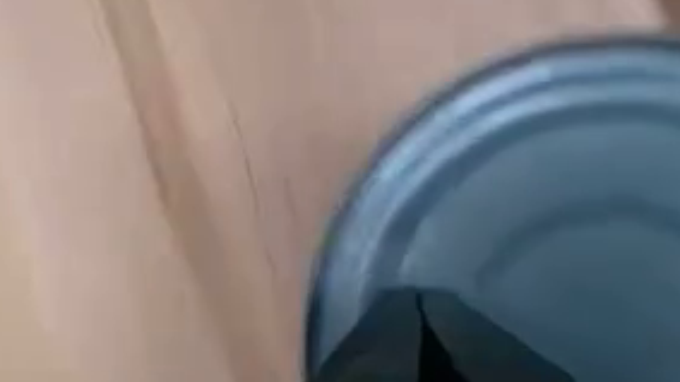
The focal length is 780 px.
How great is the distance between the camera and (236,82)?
0.14 m

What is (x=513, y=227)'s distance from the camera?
4.60 inches

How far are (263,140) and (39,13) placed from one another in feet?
0.17

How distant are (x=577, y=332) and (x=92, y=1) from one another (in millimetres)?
107

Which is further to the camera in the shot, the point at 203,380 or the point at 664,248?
the point at 203,380

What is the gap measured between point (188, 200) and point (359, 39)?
43 millimetres

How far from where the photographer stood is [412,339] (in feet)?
0.29

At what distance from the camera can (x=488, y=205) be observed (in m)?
0.12

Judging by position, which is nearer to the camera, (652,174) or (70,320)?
(652,174)

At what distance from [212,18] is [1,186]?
2.16 inches

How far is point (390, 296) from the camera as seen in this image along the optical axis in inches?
4.08

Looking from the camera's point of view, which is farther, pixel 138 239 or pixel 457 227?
pixel 138 239

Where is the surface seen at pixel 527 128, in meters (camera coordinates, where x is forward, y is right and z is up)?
(0.115, 0.028, 0.009)

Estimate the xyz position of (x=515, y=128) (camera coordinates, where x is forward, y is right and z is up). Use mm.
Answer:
(116, 26, 9)

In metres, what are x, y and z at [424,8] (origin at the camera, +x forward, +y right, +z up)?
(0.133, 0.014, 0.031)

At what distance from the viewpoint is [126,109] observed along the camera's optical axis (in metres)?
0.15

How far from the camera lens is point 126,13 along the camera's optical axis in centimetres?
14.8

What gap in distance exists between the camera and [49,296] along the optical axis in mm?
152

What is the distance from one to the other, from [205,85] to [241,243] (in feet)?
0.10

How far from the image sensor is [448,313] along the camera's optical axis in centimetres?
9.6
